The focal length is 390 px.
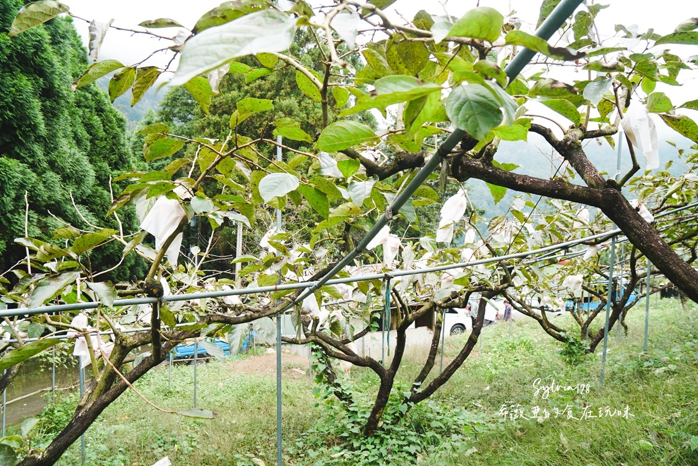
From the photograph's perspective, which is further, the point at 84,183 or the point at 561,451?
the point at 84,183

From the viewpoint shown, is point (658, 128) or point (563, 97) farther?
point (658, 128)

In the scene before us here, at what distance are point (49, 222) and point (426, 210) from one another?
7.36 m

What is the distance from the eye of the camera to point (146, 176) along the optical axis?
1.78 feet

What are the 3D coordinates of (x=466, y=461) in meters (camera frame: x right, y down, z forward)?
(0.58, 1.12, 1.92)

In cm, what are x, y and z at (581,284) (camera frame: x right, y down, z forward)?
(155, 34, 260)

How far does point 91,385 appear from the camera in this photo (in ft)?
3.04

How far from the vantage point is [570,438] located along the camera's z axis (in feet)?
5.64

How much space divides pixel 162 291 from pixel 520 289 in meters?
2.32

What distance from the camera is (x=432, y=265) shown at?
1.78 meters

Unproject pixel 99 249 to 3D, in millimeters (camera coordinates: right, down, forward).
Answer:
(-3853, 256, 6020)

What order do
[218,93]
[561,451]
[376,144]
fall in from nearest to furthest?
[218,93], [376,144], [561,451]

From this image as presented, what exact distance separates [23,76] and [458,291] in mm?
5588

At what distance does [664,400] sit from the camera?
1864 mm

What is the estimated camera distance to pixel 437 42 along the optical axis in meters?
0.25

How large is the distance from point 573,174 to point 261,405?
3.34 meters

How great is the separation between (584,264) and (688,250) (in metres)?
0.93

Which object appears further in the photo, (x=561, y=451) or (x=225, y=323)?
(x=561, y=451)

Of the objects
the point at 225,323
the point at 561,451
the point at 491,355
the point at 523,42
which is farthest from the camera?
the point at 491,355

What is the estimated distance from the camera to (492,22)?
27cm

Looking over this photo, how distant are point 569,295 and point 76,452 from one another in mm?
4324

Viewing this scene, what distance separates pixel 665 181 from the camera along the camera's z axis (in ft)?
7.13

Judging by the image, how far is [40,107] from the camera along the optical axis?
16.6 feet
